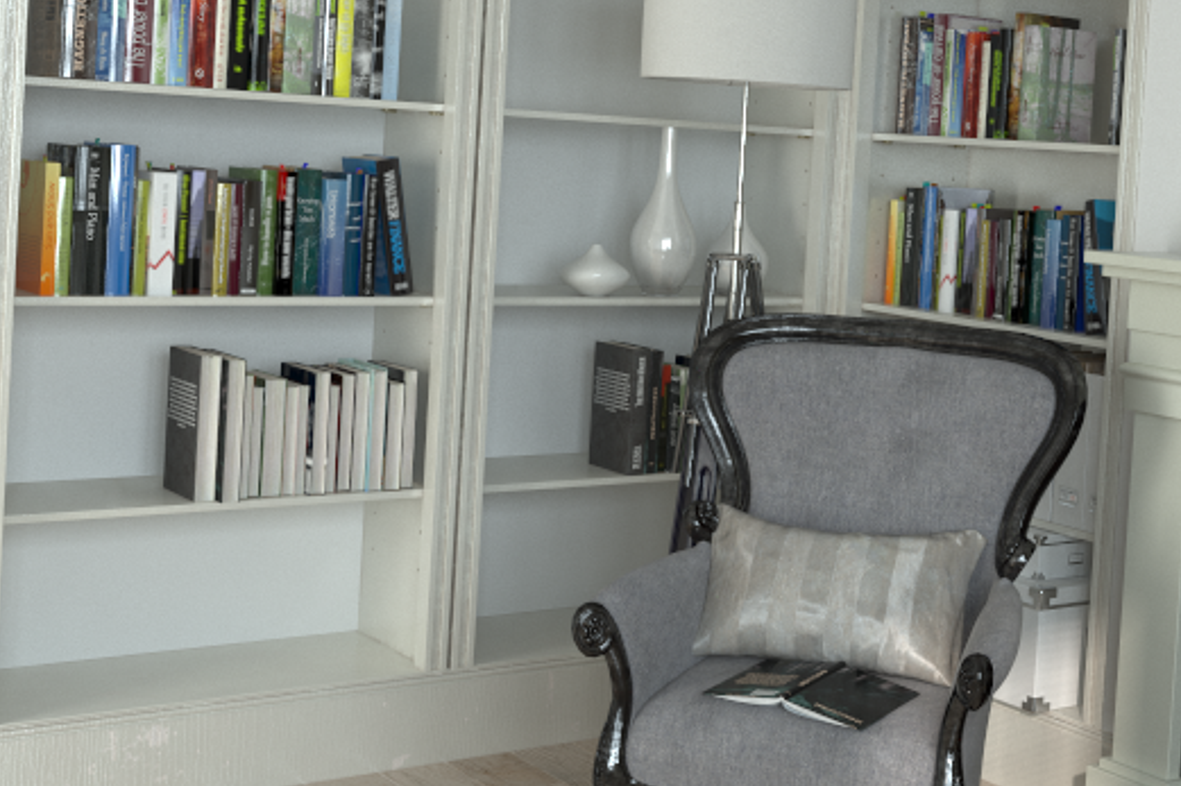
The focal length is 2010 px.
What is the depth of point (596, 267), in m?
4.473
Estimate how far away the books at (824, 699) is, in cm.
343.1
